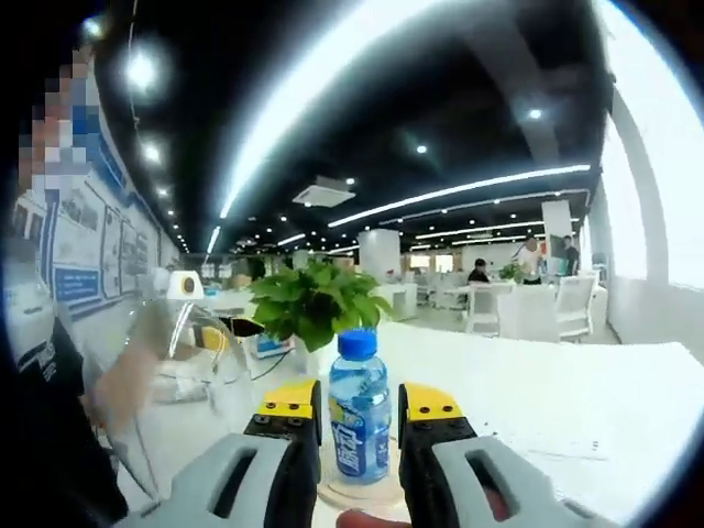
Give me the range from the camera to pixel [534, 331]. 103.5 centimeters
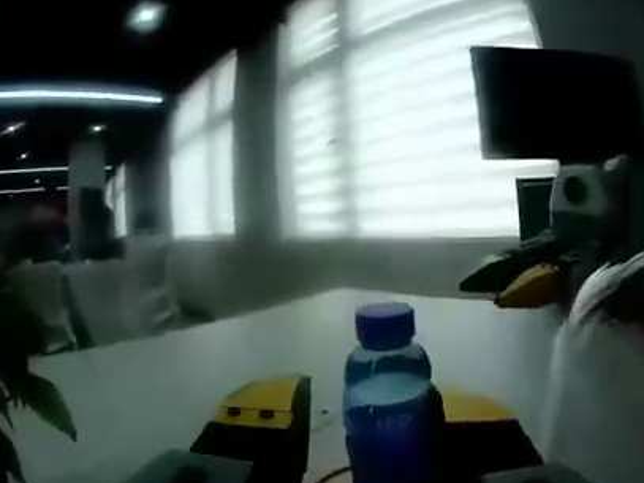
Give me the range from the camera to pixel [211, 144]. 301.0 centimeters
